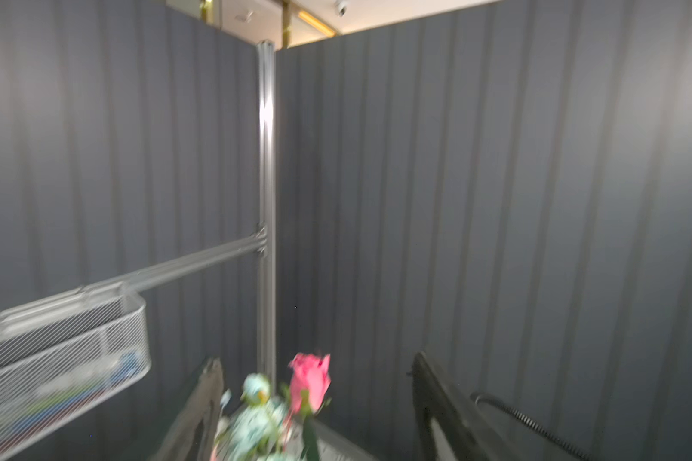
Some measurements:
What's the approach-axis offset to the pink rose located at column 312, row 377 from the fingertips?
I'd say 6.4 in.

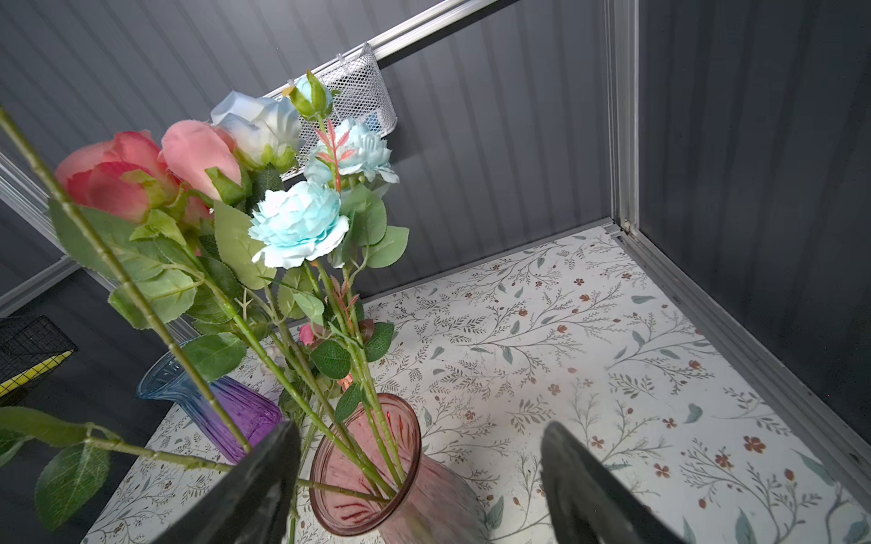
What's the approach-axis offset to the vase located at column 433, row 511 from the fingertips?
I'd say 3.5 in.

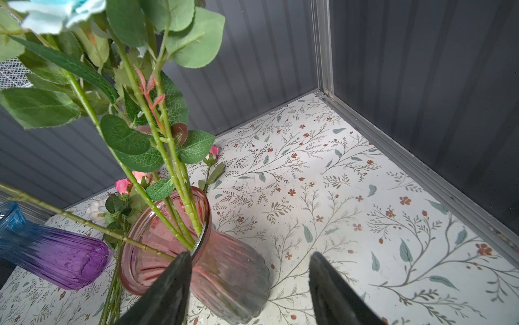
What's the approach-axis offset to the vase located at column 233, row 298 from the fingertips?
I'd say 2.7 in.

